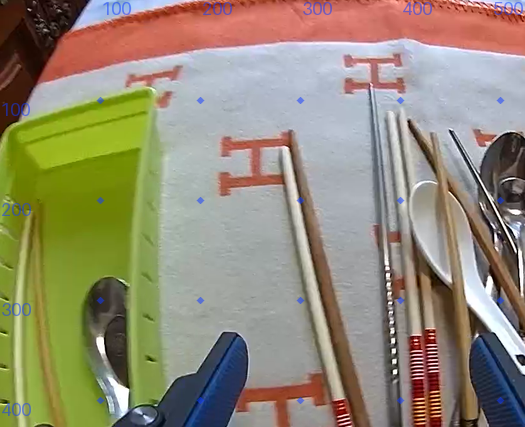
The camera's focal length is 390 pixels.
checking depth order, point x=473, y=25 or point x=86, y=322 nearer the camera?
Point x=86, y=322

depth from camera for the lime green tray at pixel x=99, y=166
Roughly 24.8 cm

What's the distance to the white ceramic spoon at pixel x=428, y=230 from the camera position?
Roughly 19.5 cm

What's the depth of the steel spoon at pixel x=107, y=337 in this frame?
Roughly 18.6 cm

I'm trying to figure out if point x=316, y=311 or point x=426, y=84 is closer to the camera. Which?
Point x=316, y=311

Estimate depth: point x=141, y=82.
Roughly 28.7 cm

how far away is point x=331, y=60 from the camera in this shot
Roughly 28.0 cm

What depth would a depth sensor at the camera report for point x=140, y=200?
Roughly 17.9 cm

